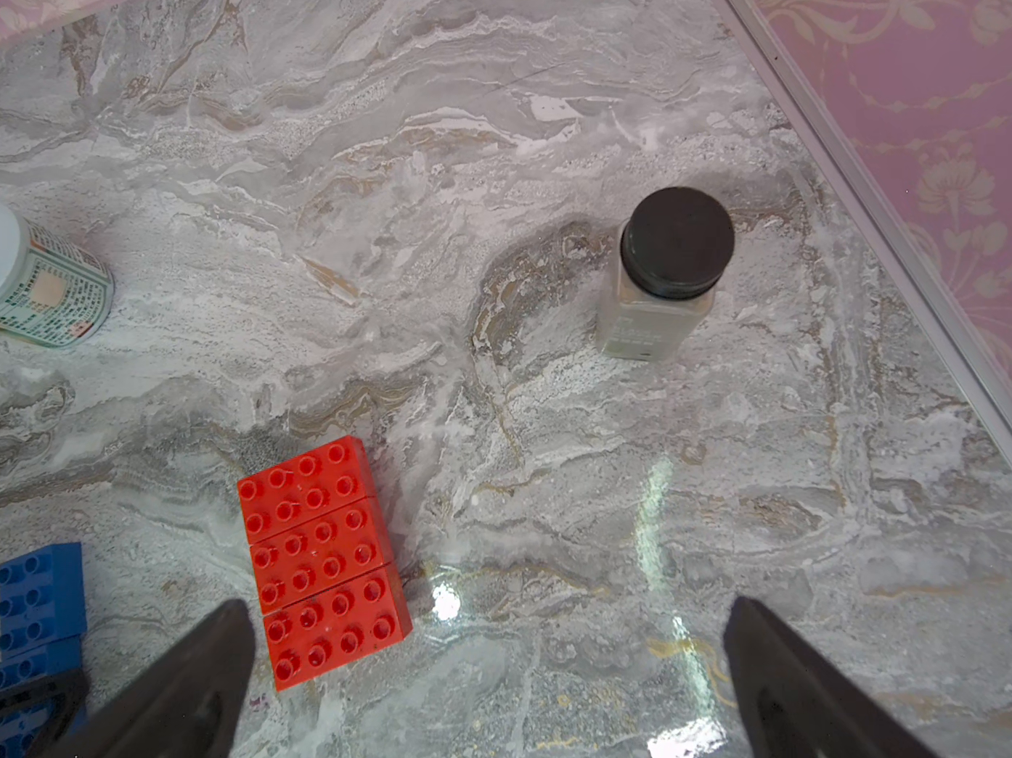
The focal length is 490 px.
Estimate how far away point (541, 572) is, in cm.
26.7
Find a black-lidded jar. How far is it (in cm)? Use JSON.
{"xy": [670, 260], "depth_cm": 19.5}
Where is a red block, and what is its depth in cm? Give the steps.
Location: (332, 629)
Edge pixels: (270, 654), (404, 598)
Span in pixels = sqrt((404 - 270)**2 + (654 - 598)**2) = 145 px
True span ~ 6.8 cm
Distance = focal length * true span / span in pixels = 490 * 6.8 / 145 = 23.0 cm
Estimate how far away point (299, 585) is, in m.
0.238
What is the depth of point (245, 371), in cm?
31.4
